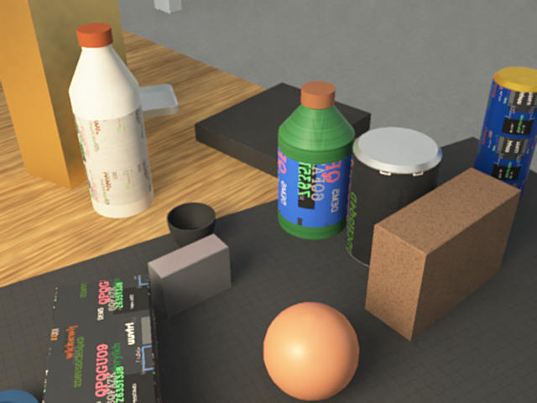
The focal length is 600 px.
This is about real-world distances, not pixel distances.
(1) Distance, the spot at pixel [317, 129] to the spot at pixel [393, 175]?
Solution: 8.4 centimeters.
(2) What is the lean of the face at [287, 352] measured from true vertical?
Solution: 39 degrees.
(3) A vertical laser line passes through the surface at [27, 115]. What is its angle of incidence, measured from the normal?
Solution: 90 degrees.
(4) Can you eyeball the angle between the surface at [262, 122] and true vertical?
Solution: 90 degrees.
